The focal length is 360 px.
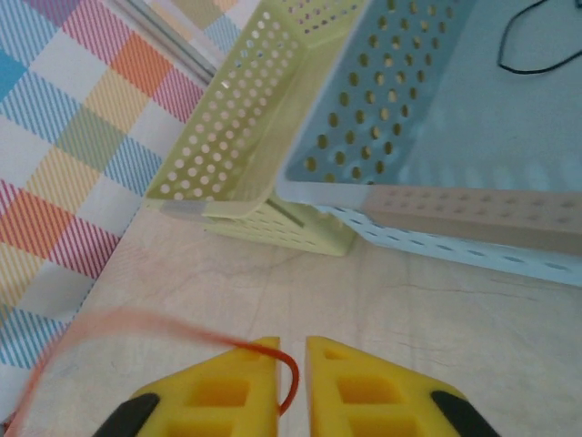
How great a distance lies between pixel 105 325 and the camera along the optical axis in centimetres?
47.1

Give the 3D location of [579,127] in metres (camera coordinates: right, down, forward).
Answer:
(0.143, -0.045, 0.172)

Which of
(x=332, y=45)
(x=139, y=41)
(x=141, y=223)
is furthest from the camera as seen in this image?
(x=139, y=41)

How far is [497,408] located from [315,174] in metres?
0.133

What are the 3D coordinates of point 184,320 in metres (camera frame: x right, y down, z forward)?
(-0.098, 0.096, 0.342)

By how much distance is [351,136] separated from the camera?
0.211 metres

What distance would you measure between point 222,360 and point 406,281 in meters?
0.148

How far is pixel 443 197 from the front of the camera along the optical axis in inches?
4.33

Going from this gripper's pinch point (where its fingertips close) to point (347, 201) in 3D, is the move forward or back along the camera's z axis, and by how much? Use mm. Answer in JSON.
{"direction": "forward", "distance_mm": 46}

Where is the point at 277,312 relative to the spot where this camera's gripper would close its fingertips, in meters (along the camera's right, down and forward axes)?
(-0.008, 0.032, 0.166)

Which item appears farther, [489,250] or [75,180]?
[75,180]

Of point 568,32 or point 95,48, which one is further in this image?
point 95,48

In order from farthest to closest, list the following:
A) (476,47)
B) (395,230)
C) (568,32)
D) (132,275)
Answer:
(132,275) > (476,47) > (568,32) > (395,230)

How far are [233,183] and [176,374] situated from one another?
0.336 m

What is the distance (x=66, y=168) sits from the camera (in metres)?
0.612

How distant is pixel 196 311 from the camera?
334 mm

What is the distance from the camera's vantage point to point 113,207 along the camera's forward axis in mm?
664

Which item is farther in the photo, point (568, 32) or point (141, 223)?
point (141, 223)

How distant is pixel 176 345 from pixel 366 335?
20.1cm

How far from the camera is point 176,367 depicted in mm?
311

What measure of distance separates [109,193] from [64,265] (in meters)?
0.147

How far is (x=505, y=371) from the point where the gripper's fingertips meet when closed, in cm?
10.9

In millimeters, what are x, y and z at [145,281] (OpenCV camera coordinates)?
(-180, 79, 453)

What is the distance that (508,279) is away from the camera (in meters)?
0.164

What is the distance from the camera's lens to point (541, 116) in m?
0.189

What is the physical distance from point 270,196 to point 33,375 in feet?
2.115

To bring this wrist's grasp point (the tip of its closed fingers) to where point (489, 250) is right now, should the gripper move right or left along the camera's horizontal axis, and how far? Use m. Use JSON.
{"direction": "right", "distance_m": 0.081}
